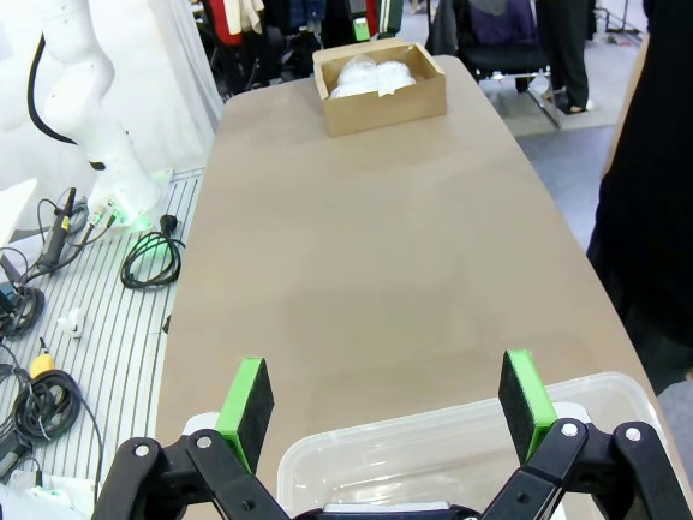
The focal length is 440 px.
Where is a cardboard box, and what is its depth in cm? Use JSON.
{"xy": [350, 114], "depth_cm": 81.4}
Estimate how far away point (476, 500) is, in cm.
37.7
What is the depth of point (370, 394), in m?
0.474
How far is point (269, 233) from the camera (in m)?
0.674
